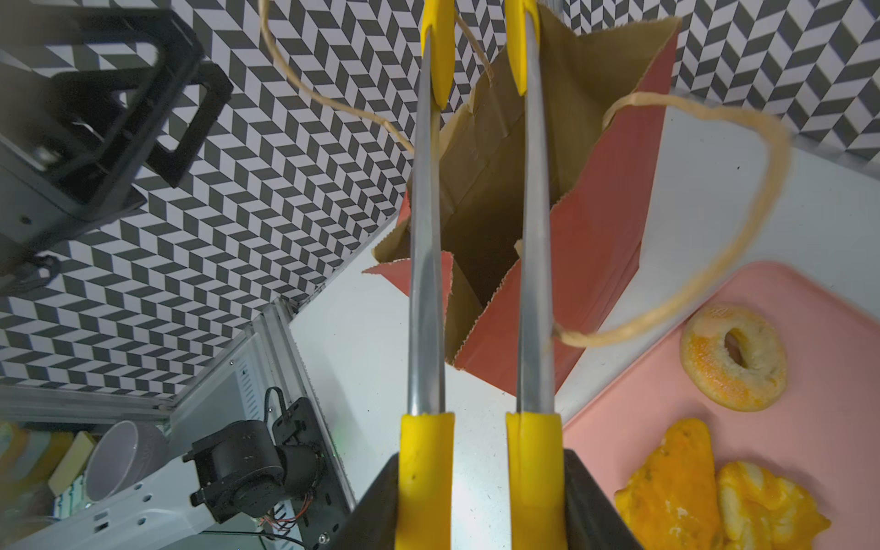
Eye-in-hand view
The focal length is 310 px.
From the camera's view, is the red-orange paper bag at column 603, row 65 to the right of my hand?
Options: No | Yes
Yes
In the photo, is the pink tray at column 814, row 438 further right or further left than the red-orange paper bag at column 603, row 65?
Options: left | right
right
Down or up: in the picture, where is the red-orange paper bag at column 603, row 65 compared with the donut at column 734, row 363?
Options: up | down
up
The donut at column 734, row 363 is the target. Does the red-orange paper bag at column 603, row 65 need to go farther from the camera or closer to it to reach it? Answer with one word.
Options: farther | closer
farther
